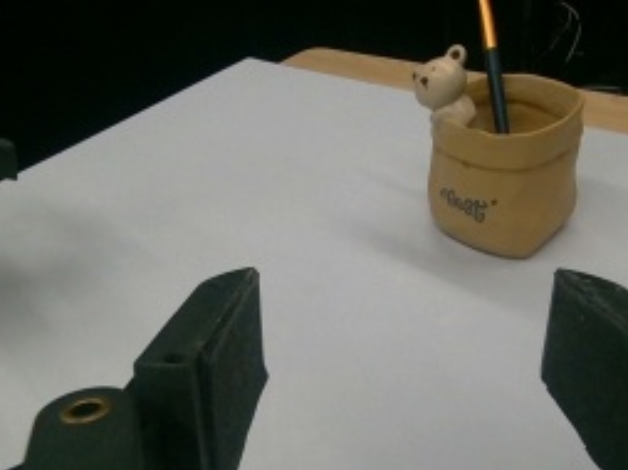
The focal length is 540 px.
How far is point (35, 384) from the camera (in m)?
0.298
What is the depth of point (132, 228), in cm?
40.5
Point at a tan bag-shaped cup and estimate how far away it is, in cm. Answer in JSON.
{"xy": [503, 189], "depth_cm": 27.4}
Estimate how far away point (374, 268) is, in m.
0.323
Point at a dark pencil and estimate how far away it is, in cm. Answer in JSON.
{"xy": [493, 63], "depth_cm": 29.2}
